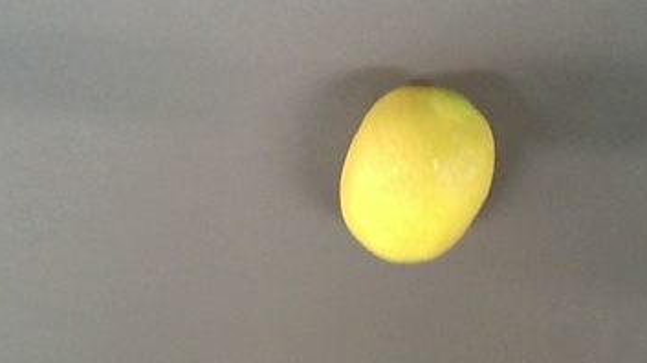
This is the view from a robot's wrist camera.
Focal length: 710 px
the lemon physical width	0.061 metres
